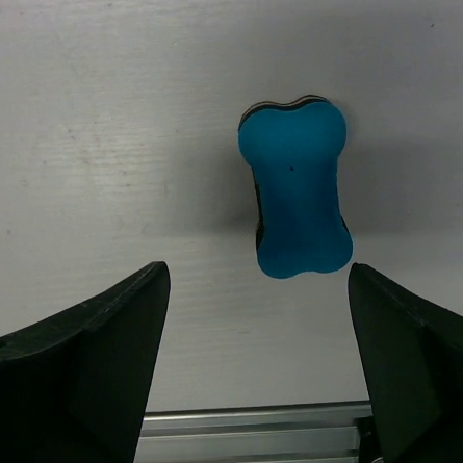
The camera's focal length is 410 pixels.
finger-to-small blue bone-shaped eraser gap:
4.6 centimetres
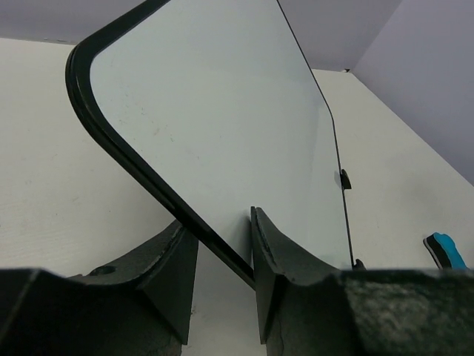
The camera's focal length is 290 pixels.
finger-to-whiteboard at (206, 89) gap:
6.9 centimetres
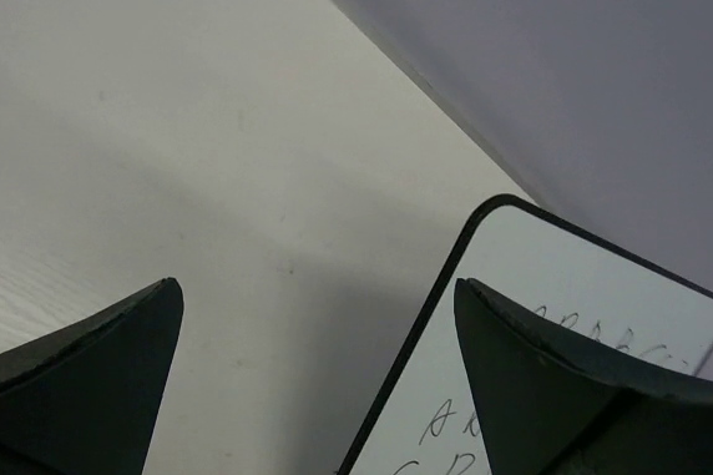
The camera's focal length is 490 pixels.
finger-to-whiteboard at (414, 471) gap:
23.0 centimetres
